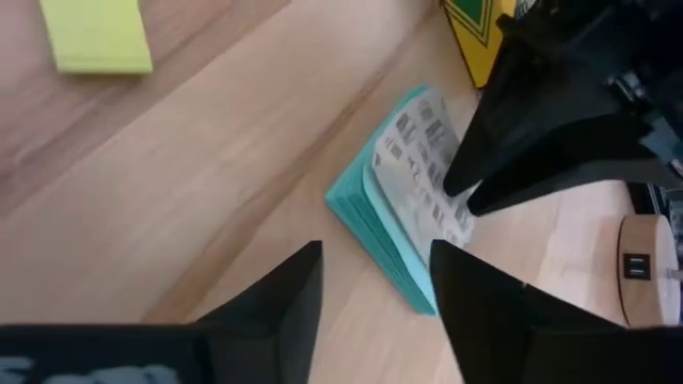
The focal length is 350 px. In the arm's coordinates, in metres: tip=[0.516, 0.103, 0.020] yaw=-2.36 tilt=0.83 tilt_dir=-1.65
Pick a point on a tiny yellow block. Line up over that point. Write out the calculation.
Tiny yellow block: pixel (96, 31)
Going straight down, the gripper lands at: (328, 251)
Offset right in the picture ≈ -0.076 m
Offset up in the picture ≈ 0.053 m
Picture right, in the arm's axes = (cos(yaw), sin(yaw)) = (cos(-2.36), sin(-2.36)) = (-0.710, -0.704)
Picture up, in the arm's axes = (-sin(yaw), cos(yaw)) = (0.704, -0.710)
Move = offset right × picture right + offset up × picture up = -0.076 × (-0.710, -0.704) + 0.053 × (0.704, -0.710) = (0.091, 0.016) m
New position = tip + move = (0.516, 0.103) + (0.091, 0.016) = (0.607, 0.119) m
Length of the move = √(0.091² + 0.016²) = 0.092 m
Lined up before moving (within 0.02 m)? 0.092 ≥ 0.02, so no
